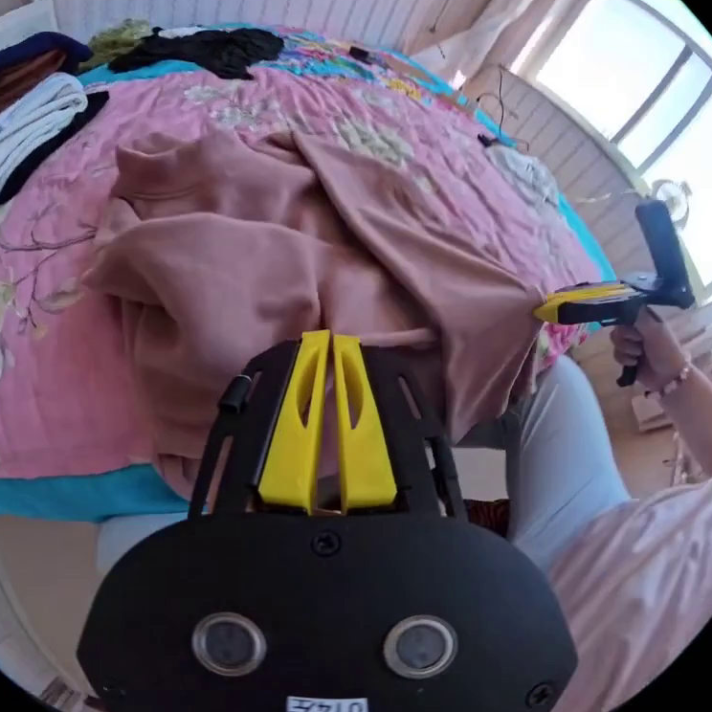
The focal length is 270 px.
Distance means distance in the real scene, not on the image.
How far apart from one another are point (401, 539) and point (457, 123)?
1131mm

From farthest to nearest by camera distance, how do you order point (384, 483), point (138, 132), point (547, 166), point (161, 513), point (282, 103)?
point (547, 166)
point (282, 103)
point (138, 132)
point (161, 513)
point (384, 483)

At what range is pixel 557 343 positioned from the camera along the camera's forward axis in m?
0.50

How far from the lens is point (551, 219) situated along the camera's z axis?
665 millimetres

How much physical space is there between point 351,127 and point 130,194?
44.9 cm

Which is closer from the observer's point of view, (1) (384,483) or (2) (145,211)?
(1) (384,483)

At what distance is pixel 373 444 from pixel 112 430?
0.23 meters

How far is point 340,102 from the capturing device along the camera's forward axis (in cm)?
45.0

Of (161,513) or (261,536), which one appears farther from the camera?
(161,513)

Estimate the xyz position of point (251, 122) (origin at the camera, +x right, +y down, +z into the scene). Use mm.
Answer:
(-177, -403, 335)

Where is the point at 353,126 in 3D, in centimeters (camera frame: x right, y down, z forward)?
(0.4, -47.4, 43.6)

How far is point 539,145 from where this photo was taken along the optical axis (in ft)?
3.85

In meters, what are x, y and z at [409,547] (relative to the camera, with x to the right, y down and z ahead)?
(0.012, 0.041, 0.049)

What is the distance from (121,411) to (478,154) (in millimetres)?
977

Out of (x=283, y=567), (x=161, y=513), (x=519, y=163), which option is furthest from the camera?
(x=519, y=163)

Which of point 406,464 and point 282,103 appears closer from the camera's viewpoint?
point 406,464

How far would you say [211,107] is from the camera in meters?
0.32

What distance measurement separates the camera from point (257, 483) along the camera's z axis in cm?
6.3

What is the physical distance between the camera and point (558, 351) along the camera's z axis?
497 mm

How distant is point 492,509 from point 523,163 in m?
1.01

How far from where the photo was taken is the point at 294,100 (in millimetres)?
396

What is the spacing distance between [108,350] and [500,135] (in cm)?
150.1

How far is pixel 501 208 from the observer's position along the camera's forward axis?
0.51 m
